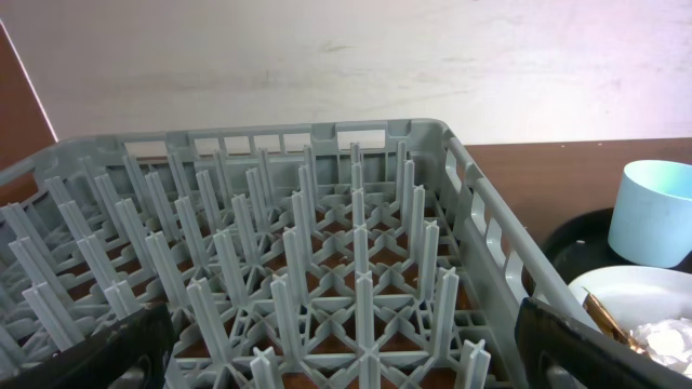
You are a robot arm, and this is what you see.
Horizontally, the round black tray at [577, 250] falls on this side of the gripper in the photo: right
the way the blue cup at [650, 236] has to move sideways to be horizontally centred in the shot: left.
